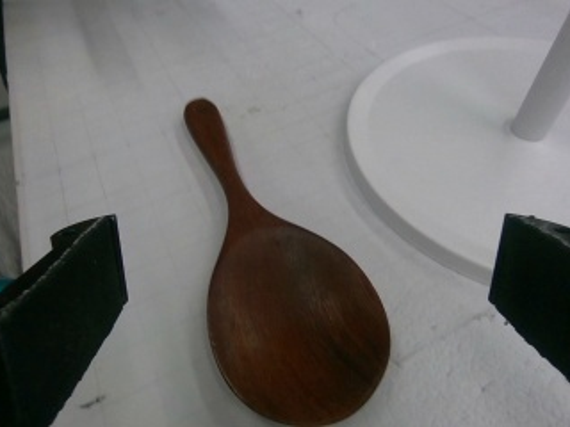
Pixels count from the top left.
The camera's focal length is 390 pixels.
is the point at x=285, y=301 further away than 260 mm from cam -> No
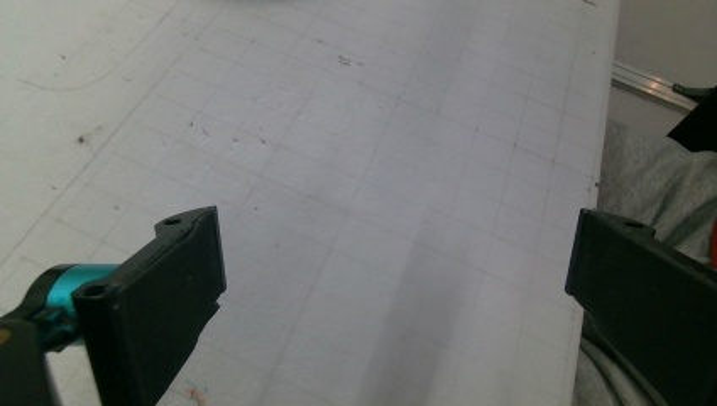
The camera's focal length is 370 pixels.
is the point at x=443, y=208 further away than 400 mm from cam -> No
